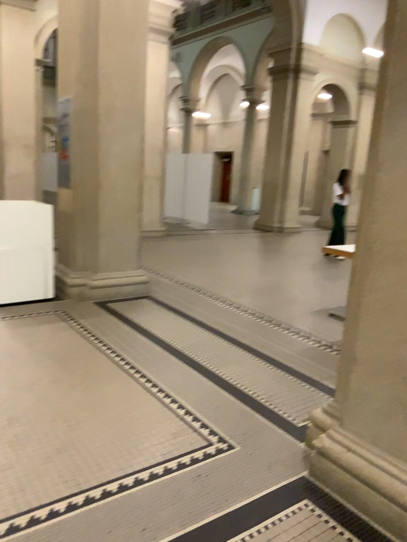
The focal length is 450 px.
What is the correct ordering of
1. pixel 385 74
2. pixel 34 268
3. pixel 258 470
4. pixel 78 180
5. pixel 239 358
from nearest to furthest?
pixel 385 74 → pixel 258 470 → pixel 239 358 → pixel 34 268 → pixel 78 180

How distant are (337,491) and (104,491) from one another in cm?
105

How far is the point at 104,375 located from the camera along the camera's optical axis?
3133 millimetres

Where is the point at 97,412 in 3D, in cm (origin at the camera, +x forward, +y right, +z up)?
(264, -62, -84)

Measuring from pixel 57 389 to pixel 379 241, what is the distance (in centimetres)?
214

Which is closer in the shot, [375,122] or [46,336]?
[375,122]

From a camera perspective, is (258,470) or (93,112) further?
(93,112)

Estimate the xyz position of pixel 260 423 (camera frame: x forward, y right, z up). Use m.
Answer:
(2.65, 0.33, -0.90)

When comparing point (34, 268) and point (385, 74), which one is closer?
point (385, 74)

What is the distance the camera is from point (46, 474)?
6.88 feet

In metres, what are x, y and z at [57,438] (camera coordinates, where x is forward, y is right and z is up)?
(2.38, -0.77, -0.89)

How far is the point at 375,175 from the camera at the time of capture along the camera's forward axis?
193 cm

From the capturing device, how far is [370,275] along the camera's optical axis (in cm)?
194

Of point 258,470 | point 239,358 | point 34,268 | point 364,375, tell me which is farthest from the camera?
point 34,268

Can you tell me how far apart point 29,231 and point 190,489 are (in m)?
3.27

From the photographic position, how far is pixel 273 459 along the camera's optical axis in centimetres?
231

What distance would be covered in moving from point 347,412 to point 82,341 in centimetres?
231

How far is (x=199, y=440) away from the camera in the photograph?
8.02ft

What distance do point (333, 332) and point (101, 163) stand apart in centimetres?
288

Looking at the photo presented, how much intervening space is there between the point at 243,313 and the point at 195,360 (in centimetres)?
134

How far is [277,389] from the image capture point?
3088mm

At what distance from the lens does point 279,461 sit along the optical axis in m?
2.30

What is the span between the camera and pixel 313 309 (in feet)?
15.9
